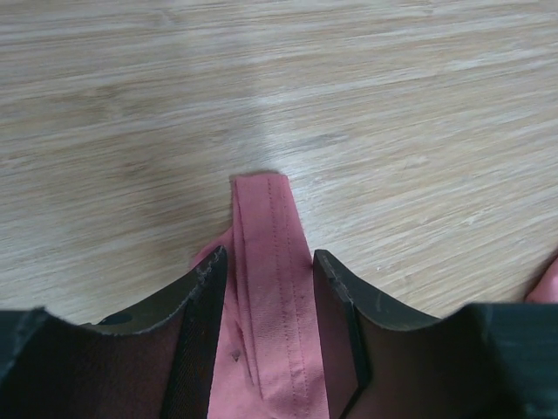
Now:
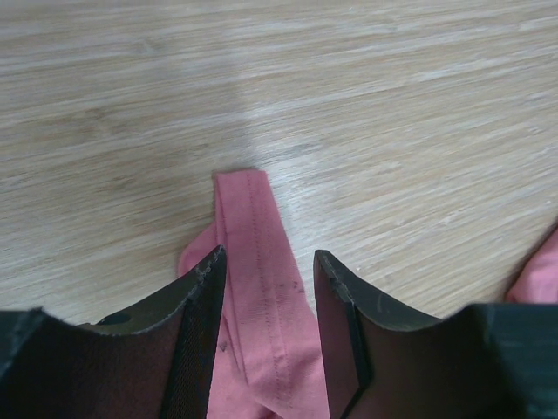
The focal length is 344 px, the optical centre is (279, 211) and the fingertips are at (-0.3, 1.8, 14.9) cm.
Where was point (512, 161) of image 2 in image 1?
[541, 160]
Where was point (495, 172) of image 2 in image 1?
[524, 171]
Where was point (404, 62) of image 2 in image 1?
[438, 49]
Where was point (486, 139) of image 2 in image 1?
[517, 135]
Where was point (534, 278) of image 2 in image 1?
[556, 283]
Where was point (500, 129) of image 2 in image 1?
[532, 125]
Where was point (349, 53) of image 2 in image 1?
[381, 36]
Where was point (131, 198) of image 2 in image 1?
[143, 186]
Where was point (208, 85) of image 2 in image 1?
[231, 65]
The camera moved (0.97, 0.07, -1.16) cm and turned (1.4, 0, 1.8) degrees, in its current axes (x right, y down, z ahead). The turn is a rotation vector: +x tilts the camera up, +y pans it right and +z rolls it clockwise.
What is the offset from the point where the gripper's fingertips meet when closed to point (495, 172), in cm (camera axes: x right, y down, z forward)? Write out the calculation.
In image 1: (524, 171)
Lens distortion: small
With the camera's turn undone = (524, 171) rotated by (-1.4, 0, -1.8) degrees = (522, 172)
Disparity in x = 522 - 495 = 27 px
Pixels from centre = 522 - 279 = 243 px
Depth = (focal length * move right - pixels from centre * move ahead) / disparity = (344 * 0.97 - 243 * (-1.16)) / 27 = (333.68 - (-281.88)) / 27 = 615.56 / 27 = 22.8 cm
Right of the camera ≈ 14.5 cm
Down from the camera ≈ -2.6 cm
Offset = (right, down, depth) - fingertips = (14.5, -2.6, 22.8) - (-0.3, 1.8, 14.9) = (14.8, -4.4, 7.9) cm
Between the fingers? no
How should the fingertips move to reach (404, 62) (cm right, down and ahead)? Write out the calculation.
In image 1: (438, 49)
Lens distortion: small
With the camera's turn undone = (438, 49) rotated by (-1.4, 0, -1.8) degrees = (431, 54)
Disparity in x = 431 - 404 = 27 px
Pixels from centre = 431 - 279 = 152 px
Depth = (focal length * move right - pixels from centre * move ahead) / disparity = (344 * 0.97 - 152 * (-1.16)) / 27 = (333.68 - (-176.32)) / 27 = 510 / 27 = 18.9 cm
Right of the camera = (x - centre x) * depth / focal length = (404 - 279) * 18.9 / 344 = 6.9 cm
Down from the camera = (y - centre y) * depth / focal length = (62 - 211) * 18.9 / 344 = -8.2 cm
Offset = (right, down, depth) - fingertips = (6.9, -8.2, 18.9) - (-0.3, 1.8, 14.9) = (7.2, -10.0, 4.0) cm
Between the fingers? no
